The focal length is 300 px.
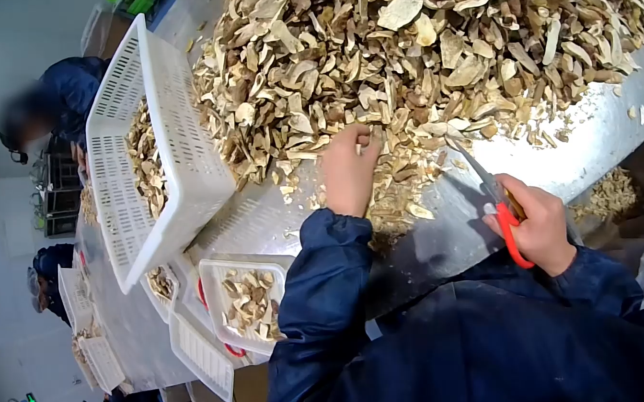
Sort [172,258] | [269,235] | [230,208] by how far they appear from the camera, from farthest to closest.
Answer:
[172,258], [230,208], [269,235]

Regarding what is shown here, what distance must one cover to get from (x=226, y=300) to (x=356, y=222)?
0.440 metres

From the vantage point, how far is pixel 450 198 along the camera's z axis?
1.262ft

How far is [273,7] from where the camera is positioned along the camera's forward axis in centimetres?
32.4

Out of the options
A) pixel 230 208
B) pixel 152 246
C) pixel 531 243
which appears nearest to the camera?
pixel 531 243

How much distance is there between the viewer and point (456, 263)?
1.279 feet

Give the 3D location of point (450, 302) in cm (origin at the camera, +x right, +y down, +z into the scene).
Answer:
(12.9, 10.7, 27.0)

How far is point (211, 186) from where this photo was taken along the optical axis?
1.682 ft

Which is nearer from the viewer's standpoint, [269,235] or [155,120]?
[155,120]

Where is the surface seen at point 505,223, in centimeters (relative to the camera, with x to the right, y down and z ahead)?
(20.0, 2.6, 27.9)

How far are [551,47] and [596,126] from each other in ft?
0.453

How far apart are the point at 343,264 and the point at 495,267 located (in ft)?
0.788

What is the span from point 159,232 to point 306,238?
256 mm

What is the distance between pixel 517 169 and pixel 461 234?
0.402 feet

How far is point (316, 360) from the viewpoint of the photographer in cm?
31.6

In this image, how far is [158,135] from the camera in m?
0.409

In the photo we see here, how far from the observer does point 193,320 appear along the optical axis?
2.446 feet

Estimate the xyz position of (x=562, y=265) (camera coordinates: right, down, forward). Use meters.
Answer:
(0.274, 0.080, 0.254)

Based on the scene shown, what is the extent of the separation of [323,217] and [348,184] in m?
0.051

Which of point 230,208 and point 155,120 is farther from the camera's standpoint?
point 230,208

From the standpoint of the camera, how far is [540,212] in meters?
0.253

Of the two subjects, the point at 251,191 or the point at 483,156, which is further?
the point at 251,191

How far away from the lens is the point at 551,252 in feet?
0.836
